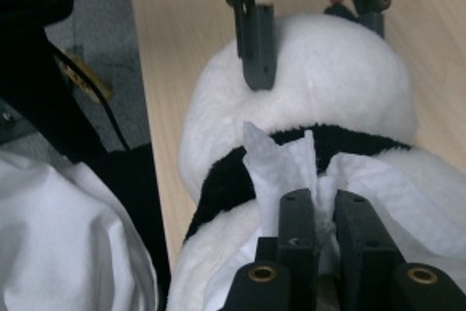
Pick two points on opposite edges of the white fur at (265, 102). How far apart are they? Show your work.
Physical span ≈ 12.5 cm
Edges: (185, 125), (404, 64)
Span in pixels = √((404 − 185)² + (125 − 64)²) = 227 px
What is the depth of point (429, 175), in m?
0.133
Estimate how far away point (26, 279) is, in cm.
27.8
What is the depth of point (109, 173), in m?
0.376
